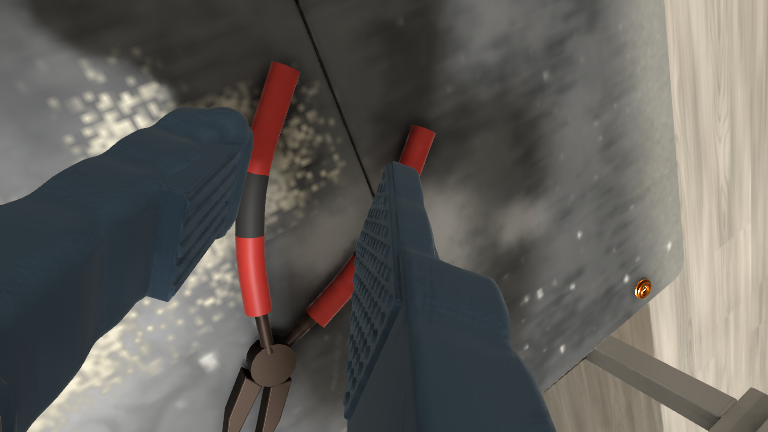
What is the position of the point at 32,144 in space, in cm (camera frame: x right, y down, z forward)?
(-12.6, -2.6, 16.7)

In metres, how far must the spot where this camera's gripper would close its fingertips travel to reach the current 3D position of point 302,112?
0.086

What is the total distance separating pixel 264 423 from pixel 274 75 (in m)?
0.163

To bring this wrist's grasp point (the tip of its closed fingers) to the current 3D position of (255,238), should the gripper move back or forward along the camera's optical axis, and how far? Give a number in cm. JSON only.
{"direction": "forward", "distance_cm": 5.7}

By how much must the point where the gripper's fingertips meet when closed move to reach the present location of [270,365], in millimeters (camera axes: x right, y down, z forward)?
(-49, 74, 76)

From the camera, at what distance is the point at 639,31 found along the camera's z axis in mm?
303

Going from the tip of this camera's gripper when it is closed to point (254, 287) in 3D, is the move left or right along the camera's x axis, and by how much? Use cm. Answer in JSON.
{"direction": "left", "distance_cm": 5.3}

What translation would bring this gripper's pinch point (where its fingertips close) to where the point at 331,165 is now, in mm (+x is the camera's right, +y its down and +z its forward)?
(-20, -21, 79)

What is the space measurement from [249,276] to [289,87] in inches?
3.27

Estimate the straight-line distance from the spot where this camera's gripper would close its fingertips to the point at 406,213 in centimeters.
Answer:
3.8

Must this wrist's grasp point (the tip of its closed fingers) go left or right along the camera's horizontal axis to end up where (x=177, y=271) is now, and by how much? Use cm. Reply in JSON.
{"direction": "left", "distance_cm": 3.8}

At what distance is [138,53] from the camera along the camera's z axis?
0.176m

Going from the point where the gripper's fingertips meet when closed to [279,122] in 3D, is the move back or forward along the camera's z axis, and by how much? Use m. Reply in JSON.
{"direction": "forward", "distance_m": 0.051}

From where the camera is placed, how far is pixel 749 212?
102.5 centimetres

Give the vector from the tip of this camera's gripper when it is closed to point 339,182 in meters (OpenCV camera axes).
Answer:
(-0.017, -0.013, 0.083)

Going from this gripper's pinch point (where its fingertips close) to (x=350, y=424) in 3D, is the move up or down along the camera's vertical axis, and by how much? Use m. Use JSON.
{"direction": "down", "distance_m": 0.044}

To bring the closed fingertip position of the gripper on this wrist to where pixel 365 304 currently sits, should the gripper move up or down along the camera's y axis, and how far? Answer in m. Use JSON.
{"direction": "down", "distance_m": 0.023}

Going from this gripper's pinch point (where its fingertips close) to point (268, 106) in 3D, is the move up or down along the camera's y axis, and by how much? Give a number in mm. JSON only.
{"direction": "up", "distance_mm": 42}

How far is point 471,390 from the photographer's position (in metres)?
0.062
